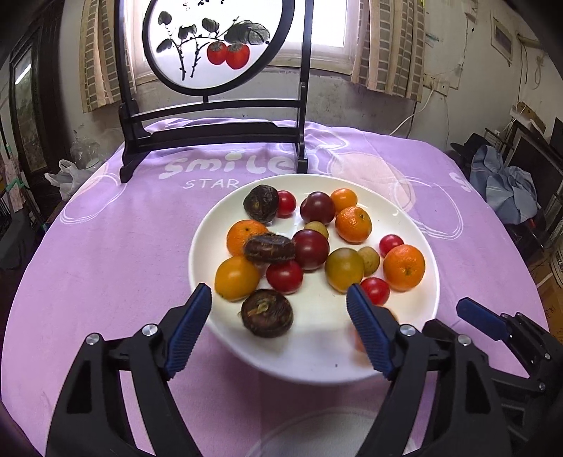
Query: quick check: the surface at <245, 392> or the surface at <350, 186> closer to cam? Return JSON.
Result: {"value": "surface at <245, 392>"}
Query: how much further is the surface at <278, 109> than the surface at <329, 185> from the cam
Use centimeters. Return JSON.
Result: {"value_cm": 61}
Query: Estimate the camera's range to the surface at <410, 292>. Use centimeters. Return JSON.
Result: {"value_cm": 19}
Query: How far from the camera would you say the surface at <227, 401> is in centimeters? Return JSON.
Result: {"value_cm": 13}
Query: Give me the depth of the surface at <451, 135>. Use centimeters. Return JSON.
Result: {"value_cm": 87}
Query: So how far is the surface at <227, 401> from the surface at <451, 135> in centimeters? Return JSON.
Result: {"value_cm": 146}
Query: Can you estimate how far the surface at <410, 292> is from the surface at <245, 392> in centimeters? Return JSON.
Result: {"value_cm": 19}
